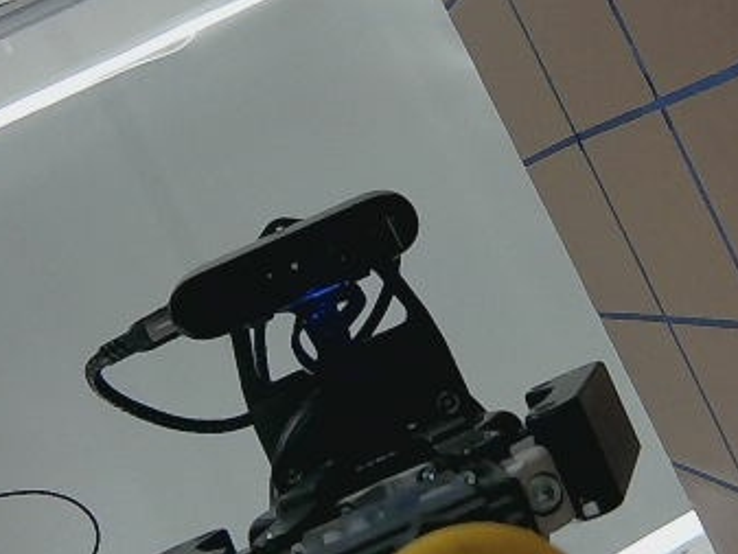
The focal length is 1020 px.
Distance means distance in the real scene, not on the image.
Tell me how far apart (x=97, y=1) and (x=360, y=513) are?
52.59 inches

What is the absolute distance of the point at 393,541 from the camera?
0.207 meters

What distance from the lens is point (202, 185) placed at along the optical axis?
2.432m

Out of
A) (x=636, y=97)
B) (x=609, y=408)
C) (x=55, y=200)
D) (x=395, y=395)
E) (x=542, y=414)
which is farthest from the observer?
(x=55, y=200)

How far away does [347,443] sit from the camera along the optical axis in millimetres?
312

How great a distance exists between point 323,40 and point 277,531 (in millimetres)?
2271

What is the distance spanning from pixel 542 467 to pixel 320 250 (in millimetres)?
115

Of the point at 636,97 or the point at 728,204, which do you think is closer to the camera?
the point at 728,204

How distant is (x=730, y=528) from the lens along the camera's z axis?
1358mm

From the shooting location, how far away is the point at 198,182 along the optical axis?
7.975 feet

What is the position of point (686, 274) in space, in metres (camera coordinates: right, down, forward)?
(0.342, -0.002, 1.090)

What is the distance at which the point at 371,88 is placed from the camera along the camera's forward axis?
2454 millimetres

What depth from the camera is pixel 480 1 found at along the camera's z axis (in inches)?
49.86

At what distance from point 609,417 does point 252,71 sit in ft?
7.392

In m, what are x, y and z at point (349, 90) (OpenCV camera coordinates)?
(-0.047, -0.448, 2.450)

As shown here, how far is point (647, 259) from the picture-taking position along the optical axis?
116.9 centimetres

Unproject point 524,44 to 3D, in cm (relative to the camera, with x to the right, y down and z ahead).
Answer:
(18.4, -27.5, 120.2)

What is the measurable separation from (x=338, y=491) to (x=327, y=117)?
7.265 feet

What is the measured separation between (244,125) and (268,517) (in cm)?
219.3

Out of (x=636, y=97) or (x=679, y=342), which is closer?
(x=636, y=97)

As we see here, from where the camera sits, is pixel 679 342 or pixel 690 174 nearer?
pixel 690 174

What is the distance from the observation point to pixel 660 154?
1.004 m

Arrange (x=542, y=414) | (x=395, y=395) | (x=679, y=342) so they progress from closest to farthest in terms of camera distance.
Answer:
1. (x=542, y=414)
2. (x=395, y=395)
3. (x=679, y=342)
